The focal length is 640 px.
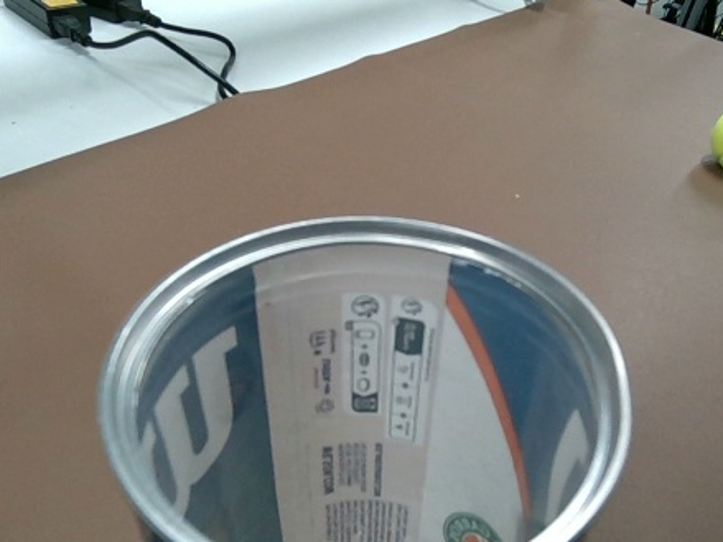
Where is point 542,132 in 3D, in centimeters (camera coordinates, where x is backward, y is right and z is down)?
(-64.2, 18.4, -13.9)

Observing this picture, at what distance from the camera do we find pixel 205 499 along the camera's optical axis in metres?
0.146

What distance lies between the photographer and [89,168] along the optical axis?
20.06 inches

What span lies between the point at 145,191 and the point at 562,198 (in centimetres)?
33.9

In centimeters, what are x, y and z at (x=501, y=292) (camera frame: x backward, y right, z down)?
(-13.6, 3.0, 0.5)

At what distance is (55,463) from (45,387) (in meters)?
0.050

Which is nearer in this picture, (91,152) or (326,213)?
(326,213)

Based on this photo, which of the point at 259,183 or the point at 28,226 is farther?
the point at 259,183

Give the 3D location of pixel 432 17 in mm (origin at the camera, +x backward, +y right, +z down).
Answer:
(-900, 100, -350)

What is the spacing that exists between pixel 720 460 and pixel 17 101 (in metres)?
0.623

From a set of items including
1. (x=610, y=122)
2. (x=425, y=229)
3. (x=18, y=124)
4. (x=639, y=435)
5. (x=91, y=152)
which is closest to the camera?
(x=425, y=229)

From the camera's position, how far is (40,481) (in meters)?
0.301

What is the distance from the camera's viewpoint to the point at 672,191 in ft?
1.895

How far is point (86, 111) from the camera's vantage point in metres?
0.596

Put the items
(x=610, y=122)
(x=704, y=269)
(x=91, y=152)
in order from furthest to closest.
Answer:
(x=610, y=122) → (x=91, y=152) → (x=704, y=269)

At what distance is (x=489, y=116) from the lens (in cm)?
65.9

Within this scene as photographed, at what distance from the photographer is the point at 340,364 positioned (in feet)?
0.509

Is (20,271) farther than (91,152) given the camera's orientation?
No

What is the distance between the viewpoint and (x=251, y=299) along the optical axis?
141 mm

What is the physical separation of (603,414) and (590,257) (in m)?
0.403

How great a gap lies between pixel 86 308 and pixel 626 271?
1.235ft

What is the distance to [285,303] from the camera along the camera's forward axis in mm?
146

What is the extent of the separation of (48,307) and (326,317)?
0.979 ft
